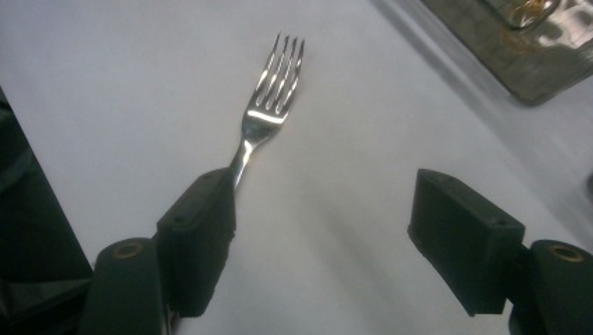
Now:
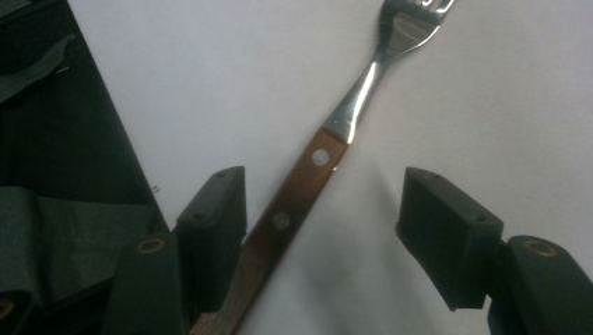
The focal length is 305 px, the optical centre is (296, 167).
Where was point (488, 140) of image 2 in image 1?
[326, 194]
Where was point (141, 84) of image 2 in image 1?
[83, 188]
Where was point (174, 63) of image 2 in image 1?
[105, 170]
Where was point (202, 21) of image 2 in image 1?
[123, 139]
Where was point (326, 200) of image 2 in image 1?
hidden
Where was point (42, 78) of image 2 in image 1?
[12, 184]
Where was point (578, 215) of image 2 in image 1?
[393, 238]
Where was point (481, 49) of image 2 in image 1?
[315, 133]
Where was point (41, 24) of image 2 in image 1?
[12, 136]
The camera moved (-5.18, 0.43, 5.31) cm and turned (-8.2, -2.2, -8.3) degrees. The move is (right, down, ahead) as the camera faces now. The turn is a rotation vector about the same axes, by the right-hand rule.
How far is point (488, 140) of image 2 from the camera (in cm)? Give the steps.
Match in image 1: (326, 194)
Lens distortion: small
Without the rotation = (326, 194) rotated by (8.2, 2.2, 8.3) degrees = (337, 155)
Disparity in x = 337 - 488 = -151 px
Pixels from centre = 337 - 296 = 41 px
Depth = (focal length * move right - pixels from centre * move ahead) / disparity = (305 * (-5.18) - 41 * 5.31) / (-151) = (-1579.9 - 217.71) / (-151) = -1797.61 / (-151) = 11.9 cm
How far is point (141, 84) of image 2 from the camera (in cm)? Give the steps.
Match in image 1: (83, 188)
Lens distortion: small
Without the rotation = (83, 188) rotated by (8.2, 2.2, 8.3) degrees = (101, 115)
Disparity in x = 101 - 141 = -40 px
Pixels from centre = 101 - 296 = -195 px
Depth = (focal length * move right - pixels from centre * move ahead) / disparity = (305 * (-5.18) - (-195) * 5.31) / (-40) = (-1579.9 - (-1035.45)) / (-40) = -544.45 / (-40) = 13.6 cm
